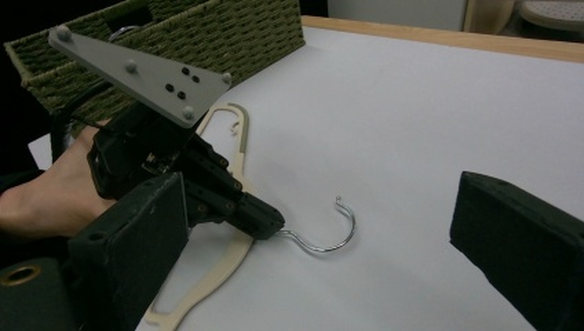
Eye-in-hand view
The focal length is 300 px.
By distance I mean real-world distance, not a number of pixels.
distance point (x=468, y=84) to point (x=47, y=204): 415 millimeters
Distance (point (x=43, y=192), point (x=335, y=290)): 216 millimeters
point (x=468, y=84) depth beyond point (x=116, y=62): 183 millimeters
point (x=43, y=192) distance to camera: 210 millimeters
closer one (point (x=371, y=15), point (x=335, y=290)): Point (x=335, y=290)
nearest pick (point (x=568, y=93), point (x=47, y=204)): Point (x=47, y=204)
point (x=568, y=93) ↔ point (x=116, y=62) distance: 394 millimeters
